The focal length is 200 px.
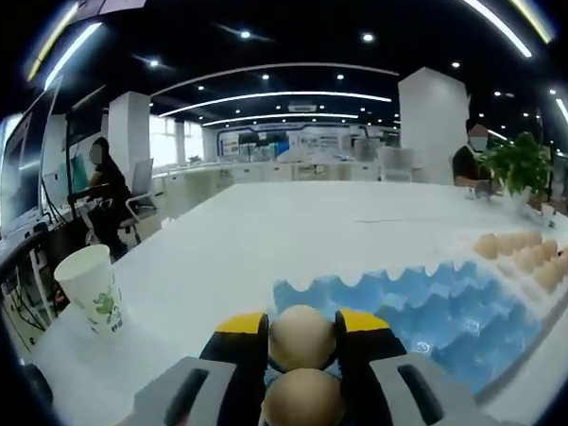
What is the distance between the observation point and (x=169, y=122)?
4.765 m

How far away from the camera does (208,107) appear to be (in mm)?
4945

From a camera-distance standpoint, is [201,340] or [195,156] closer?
[201,340]

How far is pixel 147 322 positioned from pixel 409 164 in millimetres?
3362

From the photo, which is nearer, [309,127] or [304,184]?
[304,184]

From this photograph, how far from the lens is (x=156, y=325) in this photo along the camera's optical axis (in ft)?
0.485

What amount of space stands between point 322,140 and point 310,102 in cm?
114.7

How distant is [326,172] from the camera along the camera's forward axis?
2.930m

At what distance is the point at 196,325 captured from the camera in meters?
0.157

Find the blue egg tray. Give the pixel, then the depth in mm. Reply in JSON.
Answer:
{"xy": [440, 312], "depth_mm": 106}

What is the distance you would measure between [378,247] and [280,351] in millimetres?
254

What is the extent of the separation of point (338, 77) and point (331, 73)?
0.643 feet

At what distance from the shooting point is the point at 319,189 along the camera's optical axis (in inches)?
30.83

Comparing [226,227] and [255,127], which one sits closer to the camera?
[226,227]

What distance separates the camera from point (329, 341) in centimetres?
8.7

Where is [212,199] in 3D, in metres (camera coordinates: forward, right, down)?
(0.695, -0.261, -0.049)

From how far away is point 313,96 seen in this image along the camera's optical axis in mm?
4644

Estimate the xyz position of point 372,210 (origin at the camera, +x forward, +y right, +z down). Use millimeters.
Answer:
(487, 231, -9)
